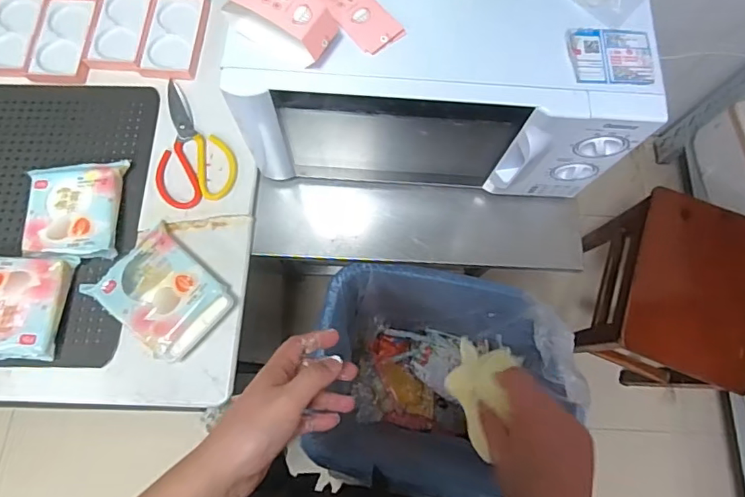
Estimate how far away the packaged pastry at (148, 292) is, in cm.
63.4
